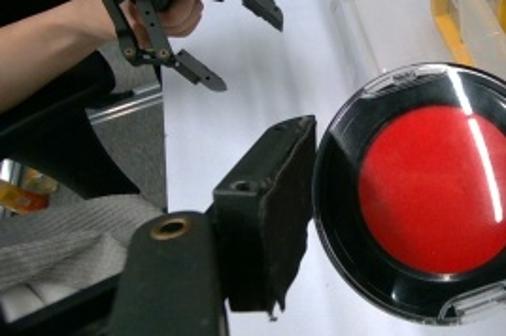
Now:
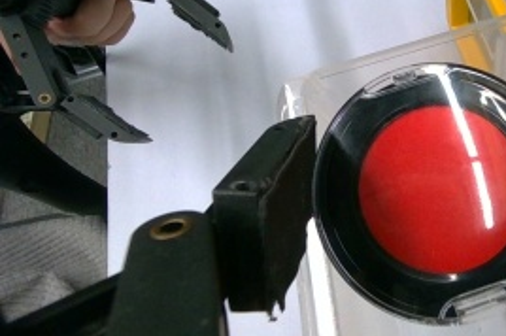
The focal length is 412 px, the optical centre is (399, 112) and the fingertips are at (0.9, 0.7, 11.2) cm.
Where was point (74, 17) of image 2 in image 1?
[168, 11]
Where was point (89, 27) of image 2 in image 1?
[177, 18]
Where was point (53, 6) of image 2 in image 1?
out of view
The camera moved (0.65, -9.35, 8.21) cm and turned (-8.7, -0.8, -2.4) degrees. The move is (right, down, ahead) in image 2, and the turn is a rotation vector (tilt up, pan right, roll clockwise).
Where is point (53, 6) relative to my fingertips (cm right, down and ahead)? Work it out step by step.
Match in image 1: out of view, so can't triangulate
Depth ≈ 21.7 cm
Right of the camera ≈ -18.4 cm
Down from the camera ≈ -5.7 cm
Offset = (right, down, depth) - fingertips = (-18.4, -5.7, 21.7) - (0.9, 0.7, 11.2) = (-19.3, -6.4, 10.5) cm
If I closed now, would that point be between the fingertips? no
